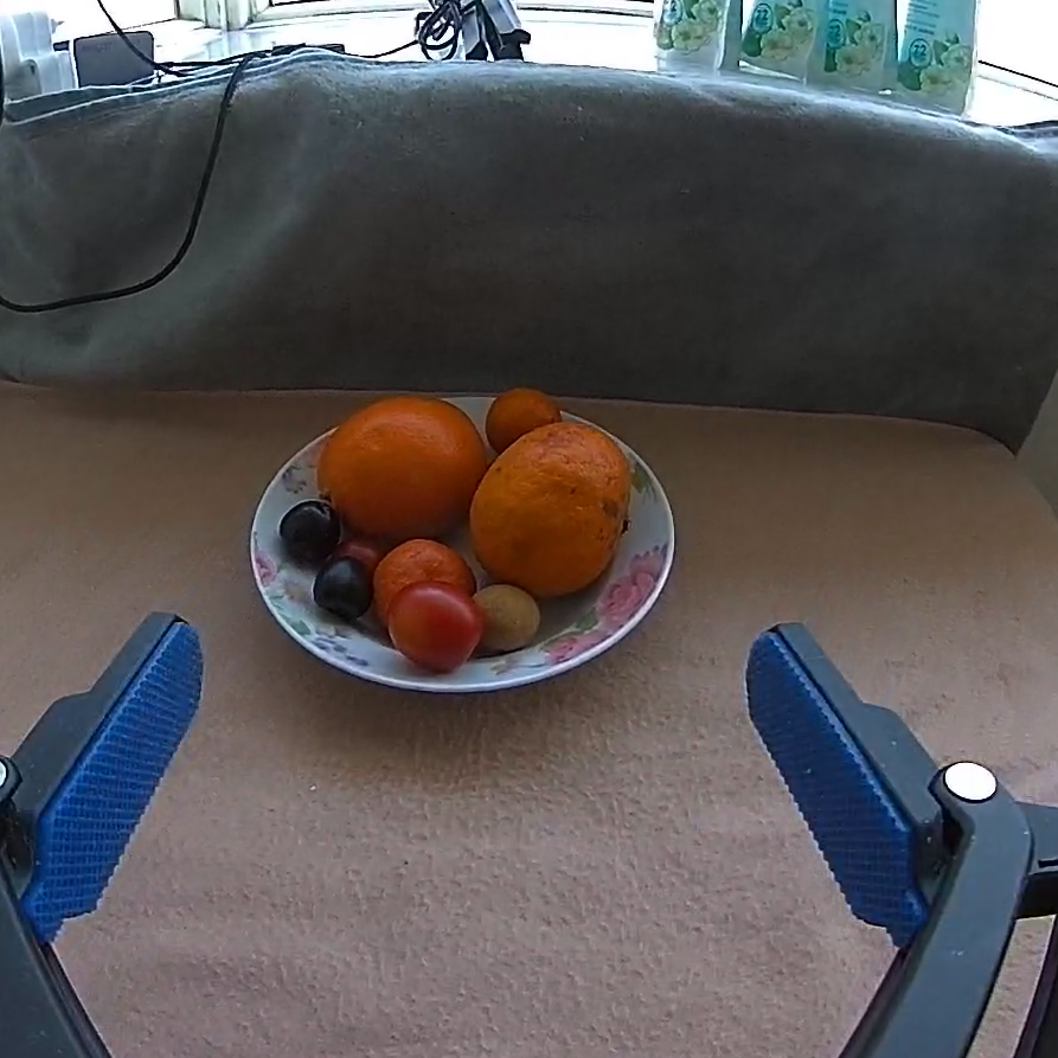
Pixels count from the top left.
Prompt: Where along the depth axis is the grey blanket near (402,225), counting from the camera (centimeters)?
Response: 33.9 centimeters.

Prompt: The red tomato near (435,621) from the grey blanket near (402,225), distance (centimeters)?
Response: roughly 19.0 centimeters

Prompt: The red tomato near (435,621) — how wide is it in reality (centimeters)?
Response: About 3.2 centimeters across.

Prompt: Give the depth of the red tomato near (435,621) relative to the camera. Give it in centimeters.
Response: Its depth is about 24.2 centimeters.

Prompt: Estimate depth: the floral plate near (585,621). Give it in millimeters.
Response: 269 millimeters.

